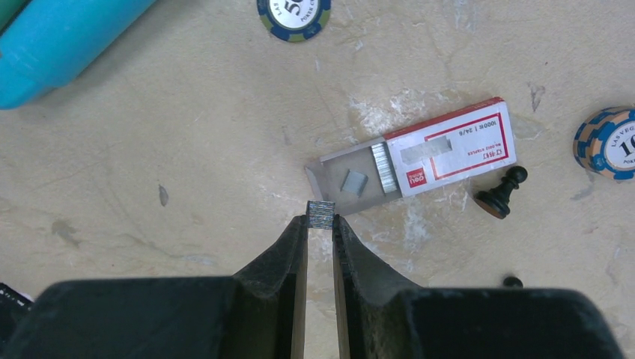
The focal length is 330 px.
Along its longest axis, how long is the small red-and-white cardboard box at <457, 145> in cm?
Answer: 11.9
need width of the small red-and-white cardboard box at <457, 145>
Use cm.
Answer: 3.8
